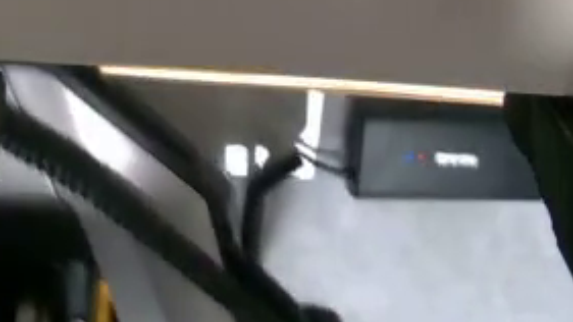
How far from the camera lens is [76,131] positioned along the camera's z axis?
1.412 ft

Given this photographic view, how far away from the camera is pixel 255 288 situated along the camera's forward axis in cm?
53.2

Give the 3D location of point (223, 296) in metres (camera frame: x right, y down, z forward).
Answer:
(-0.050, 0.104, 0.518)

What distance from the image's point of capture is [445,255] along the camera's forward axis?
851 millimetres

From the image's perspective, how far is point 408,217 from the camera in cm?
81.8

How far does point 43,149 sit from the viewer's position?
1.388 feet

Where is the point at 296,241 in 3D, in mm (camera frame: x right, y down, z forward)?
(10, 95, 805)

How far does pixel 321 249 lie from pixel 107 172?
1.380 ft

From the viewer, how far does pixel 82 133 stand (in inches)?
17.03

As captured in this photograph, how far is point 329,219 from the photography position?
800 millimetres

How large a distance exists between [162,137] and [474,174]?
42.4 cm

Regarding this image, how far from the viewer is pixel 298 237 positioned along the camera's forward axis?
0.803 metres

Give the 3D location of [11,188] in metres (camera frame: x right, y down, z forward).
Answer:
(-0.191, 0.020, 0.446)

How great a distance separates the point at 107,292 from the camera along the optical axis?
494 mm
